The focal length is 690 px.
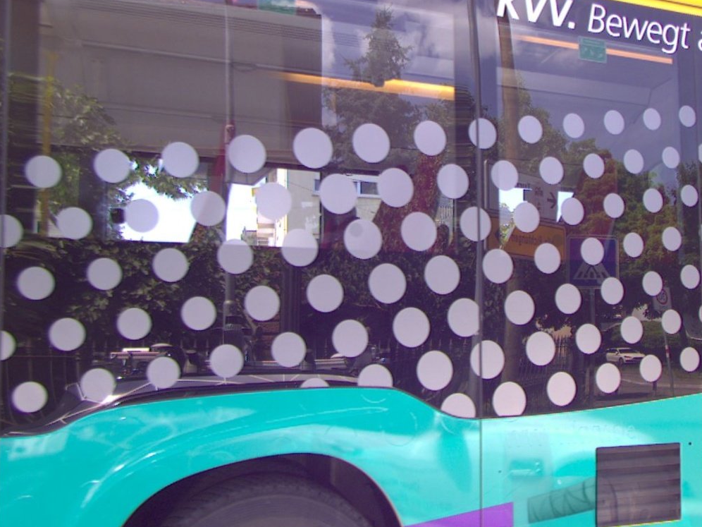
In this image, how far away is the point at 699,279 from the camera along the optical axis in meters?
2.78

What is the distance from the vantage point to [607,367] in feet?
8.49

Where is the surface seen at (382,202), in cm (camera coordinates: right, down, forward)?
(14, -24, 296)

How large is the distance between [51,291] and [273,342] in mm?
670

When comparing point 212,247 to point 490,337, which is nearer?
point 212,247

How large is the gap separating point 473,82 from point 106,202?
1.44 metres

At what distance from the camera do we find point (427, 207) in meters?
2.54

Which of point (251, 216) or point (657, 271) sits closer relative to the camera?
point (251, 216)

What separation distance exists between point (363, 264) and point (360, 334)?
9.2 inches

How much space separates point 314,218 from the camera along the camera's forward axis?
238cm

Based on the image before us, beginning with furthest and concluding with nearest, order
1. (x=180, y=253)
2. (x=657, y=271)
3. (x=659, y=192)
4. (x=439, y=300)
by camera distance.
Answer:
(x=659, y=192)
(x=657, y=271)
(x=439, y=300)
(x=180, y=253)

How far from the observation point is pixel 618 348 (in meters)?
2.62

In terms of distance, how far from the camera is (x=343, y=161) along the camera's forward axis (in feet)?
7.97

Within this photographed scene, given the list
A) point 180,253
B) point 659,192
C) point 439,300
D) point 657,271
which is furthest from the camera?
point 659,192

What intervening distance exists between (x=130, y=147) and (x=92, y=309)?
513 mm

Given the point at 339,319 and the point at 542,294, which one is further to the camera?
the point at 542,294

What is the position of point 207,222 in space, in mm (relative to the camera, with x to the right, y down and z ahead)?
(-455, -123, 2287)

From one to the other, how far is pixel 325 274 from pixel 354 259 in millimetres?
130

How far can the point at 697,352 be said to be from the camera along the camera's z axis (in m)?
2.70

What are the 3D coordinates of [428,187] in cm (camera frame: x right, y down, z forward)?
(29, -27, 260)

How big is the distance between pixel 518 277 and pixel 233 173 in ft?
3.75

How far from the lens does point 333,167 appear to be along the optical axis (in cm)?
244

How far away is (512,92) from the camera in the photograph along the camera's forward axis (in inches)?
104
